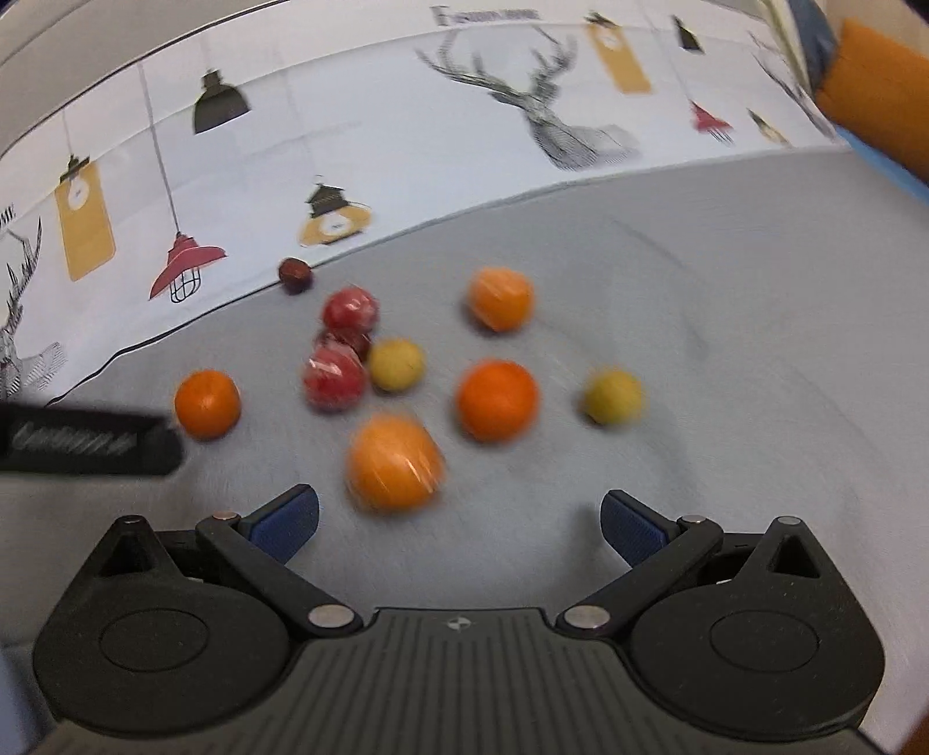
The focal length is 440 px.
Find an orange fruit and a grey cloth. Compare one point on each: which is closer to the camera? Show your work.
Orange fruit: pixel (498, 396), depth ≈ 18.3 cm
Grey cloth: pixel (759, 292), depth ≈ 23.8 cm
Compare the depths: 18.3 < 23.8
Closer: orange fruit
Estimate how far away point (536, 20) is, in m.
0.362
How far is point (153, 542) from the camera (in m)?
0.070
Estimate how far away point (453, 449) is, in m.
0.191
